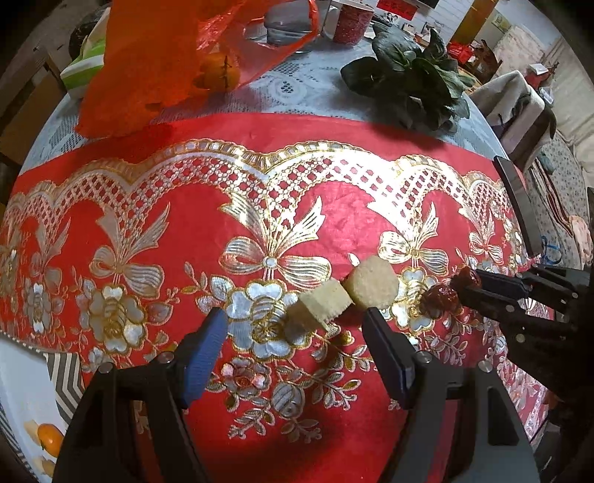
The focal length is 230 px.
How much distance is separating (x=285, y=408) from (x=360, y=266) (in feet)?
0.318

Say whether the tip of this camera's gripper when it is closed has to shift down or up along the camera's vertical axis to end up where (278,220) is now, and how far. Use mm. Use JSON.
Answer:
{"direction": "up", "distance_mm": 54}

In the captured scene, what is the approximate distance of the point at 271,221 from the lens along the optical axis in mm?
147

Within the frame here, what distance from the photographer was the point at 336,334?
13.2cm

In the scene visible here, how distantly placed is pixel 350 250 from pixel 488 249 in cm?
16.6

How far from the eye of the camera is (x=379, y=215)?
16.1 centimetres

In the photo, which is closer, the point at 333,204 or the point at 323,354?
the point at 323,354

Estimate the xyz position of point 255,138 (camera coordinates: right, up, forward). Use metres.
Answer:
(-0.032, 0.090, 0.166)

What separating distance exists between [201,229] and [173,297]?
0.152ft

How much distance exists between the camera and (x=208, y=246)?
13.6 cm

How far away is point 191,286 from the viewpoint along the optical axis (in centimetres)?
12.7

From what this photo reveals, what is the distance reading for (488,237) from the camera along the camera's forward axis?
0.179m

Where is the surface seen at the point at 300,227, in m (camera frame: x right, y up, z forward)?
(0.003, 0.015, 0.149)

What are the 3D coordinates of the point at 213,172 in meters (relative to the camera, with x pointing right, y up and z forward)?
(-0.059, 0.056, 0.150)

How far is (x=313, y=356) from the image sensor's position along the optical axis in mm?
126

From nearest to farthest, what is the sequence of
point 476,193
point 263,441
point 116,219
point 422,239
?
point 263,441, point 116,219, point 422,239, point 476,193

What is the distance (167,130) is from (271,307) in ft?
0.562

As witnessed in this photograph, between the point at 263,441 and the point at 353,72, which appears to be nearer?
the point at 263,441

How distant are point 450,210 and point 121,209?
280mm

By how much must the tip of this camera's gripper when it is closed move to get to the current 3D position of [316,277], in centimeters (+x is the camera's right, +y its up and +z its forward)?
(1.3, 1.8, 1.0)

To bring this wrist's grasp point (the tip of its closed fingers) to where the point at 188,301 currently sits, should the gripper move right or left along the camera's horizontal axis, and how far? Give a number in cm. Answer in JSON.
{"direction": "left", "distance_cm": 6.4}

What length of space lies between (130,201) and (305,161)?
13.8 cm

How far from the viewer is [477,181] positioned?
0.663 ft

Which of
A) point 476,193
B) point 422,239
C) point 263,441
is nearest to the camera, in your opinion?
point 263,441

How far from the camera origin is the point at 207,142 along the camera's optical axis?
0.158m

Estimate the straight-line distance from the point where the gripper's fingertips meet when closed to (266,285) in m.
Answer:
0.022

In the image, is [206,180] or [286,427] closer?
[286,427]
